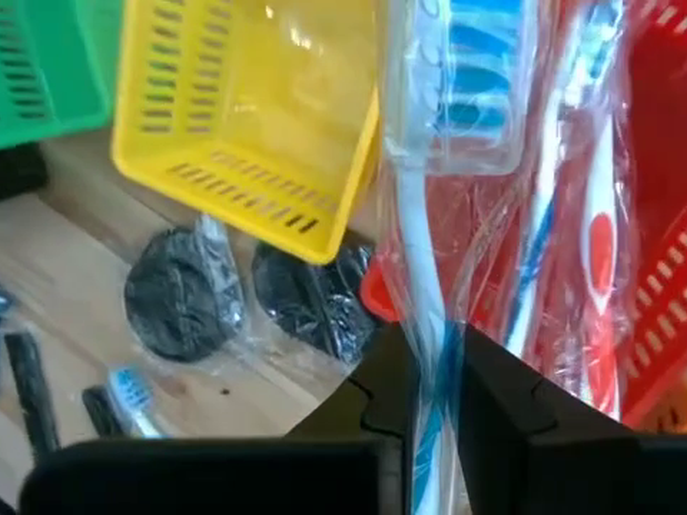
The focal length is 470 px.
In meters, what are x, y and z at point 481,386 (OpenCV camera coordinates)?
(0.022, 0.021, 0.072)

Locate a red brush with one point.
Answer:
[596,231]

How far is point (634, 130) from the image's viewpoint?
176mm

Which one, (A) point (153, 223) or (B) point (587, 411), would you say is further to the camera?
(A) point (153, 223)

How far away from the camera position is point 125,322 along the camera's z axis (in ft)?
1.084

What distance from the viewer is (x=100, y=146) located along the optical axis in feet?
0.969

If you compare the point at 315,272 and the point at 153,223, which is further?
the point at 153,223

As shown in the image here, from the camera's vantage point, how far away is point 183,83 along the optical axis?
0.734 feet

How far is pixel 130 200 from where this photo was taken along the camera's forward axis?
0.977 ft

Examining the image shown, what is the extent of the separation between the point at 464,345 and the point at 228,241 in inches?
8.22

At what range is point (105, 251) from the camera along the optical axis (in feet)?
1.045

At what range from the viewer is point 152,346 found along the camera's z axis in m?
0.313

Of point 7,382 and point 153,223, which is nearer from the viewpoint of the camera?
point 153,223

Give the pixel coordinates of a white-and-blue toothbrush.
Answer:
[418,202]

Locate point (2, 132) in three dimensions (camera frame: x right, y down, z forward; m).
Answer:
(-0.174, -0.064, 0.255)

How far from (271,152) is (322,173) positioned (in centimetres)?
3.1

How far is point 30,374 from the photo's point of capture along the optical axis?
15.19 inches

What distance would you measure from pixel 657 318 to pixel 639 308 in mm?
14

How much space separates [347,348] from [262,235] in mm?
82
